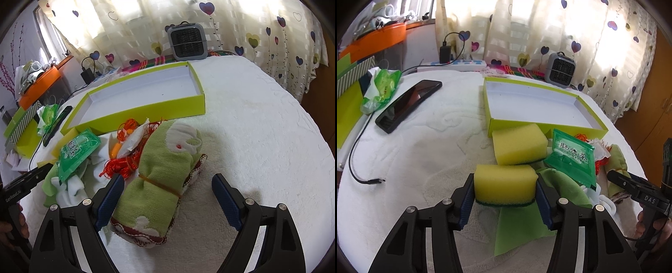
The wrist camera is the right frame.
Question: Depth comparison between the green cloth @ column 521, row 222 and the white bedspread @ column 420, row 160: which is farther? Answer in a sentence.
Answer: The white bedspread sits farther back.

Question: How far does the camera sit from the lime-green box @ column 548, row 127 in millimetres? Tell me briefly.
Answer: 187mm.

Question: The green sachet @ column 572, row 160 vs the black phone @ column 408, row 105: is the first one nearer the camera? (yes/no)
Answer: Yes.

